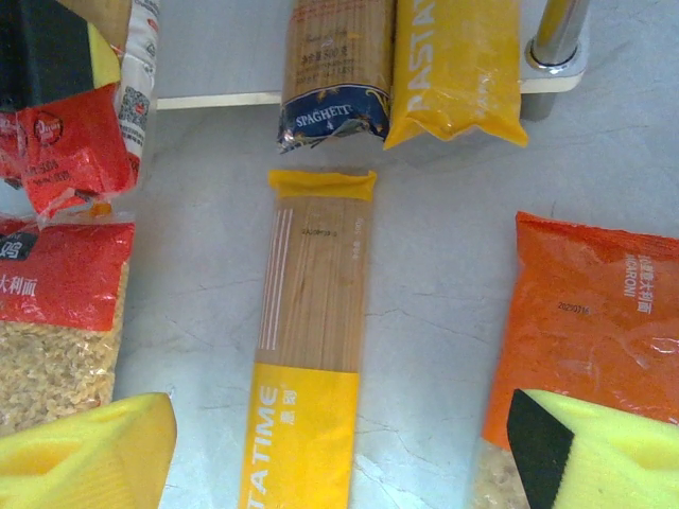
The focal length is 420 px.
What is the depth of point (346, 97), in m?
0.26
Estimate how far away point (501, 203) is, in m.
0.31
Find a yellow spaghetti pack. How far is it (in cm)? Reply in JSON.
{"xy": [310, 349], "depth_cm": 30.2}
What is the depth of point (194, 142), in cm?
40.5
